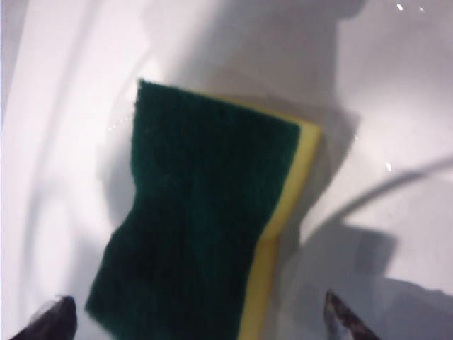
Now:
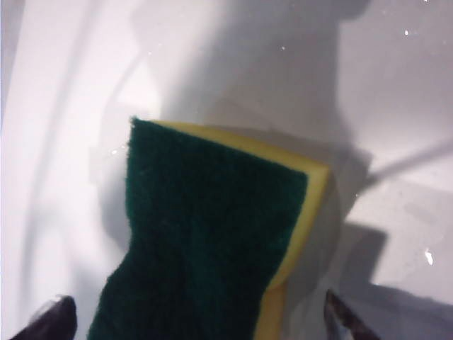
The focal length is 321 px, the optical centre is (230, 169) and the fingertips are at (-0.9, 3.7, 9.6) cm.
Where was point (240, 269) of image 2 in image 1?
[237, 217]
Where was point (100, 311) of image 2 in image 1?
[103, 265]
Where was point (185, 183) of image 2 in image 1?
[188, 138]
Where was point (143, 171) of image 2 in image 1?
[148, 130]
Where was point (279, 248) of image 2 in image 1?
[273, 194]
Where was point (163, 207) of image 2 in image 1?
[167, 163]
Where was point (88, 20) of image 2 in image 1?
out of view
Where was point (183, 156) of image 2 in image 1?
[187, 112]
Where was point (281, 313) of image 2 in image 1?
[273, 267]
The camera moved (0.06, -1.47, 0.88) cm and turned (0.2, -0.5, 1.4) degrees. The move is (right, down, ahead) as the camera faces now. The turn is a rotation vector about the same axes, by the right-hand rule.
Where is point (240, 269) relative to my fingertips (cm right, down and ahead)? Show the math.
Same point in image 1: (237, 217)
Lens distortion: small
Without the rotation = (237, 217) rotated by (-0.2, 0.5, -1.4) degrees = (241, 218)
Parallax in y = 218 - 269 = -51 px
Pixels from centre = 218 - 169 = 49 px
Depth = (focal length · move down - pixels from centre · move ahead) / parallax = (321 · (-1.47) - 49 · 0.88) / (-51) = (-471.87 - 43.12) / (-51) = -514.99 / (-51) = 10.1 cm
Right of the camera = (x - centre x) · depth / focal length = (240 - 230) · 10.1 / 321 = 0.3 cm
Down from the camera = (y - centre y) · depth / focal length = (269 - 169) · 10.1 / 321 = 3.1 cm
Offset = (right, down, depth) - fingertips = (0.3, 3.1, 10.1) - (-0.9, 3.7, 9.6) = (1.2, -0.6, 0.5) cm
Would the fingertips close on that exact spot? maybe
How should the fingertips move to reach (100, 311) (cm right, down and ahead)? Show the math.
Same point in image 1: (103, 265)
Lens distortion: small
Without the rotation = (103, 265) rotated by (-0.2, 0.5, -1.4) degrees = (108, 269)
Parallax in y = 269 - 311 = -42 px
Pixels from centre = 269 - 169 = 100 px
Depth = (focal length · move down - pixels from centre · move ahead) / parallax = (321 · (-1.47) - 100 · 0.88) / (-42) = (-471.87 - 88) / (-42) = -559.87 / (-42) = 13.3 cm
Right of the camera = (x - centre x) · depth / focal length = (100 - 230) · 13.3 / 321 = -5.4 cm
Down from the camera = (y - centre y) · depth / focal length = (311 - 169) · 13.3 / 321 = 5.9 cm
Offset = (right, down, depth) - fingertips = (-5.4, 5.9, 13.3) - (-0.9, 3.7, 9.6) = (-4.5, 2.2, 3.7) cm
Would the fingertips close on that exact spot? no
